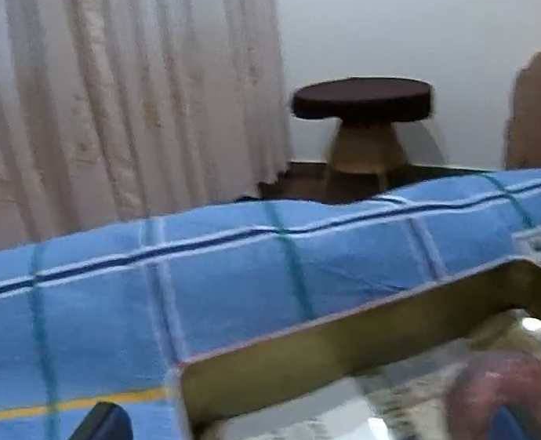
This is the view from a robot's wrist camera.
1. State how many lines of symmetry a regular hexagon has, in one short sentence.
A regular hexagon has six lines of symmetry.
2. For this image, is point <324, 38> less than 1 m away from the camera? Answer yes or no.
No.
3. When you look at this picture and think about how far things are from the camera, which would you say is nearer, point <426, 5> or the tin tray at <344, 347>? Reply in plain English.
The tin tray at <344, 347> is nearer the lens.
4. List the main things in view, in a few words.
Curtain, stool, blue checked fabric, open container with items
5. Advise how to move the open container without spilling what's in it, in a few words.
Keep it level and lift slowly
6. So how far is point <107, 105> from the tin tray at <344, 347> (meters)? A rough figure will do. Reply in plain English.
Somewhere around 1.3 m.
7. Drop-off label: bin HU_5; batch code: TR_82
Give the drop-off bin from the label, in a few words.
HU_5
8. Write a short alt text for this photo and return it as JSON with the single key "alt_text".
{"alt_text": "An open box of assorted items on blue checked fabric, with a round dark-topped stool and pale curtains behind."}
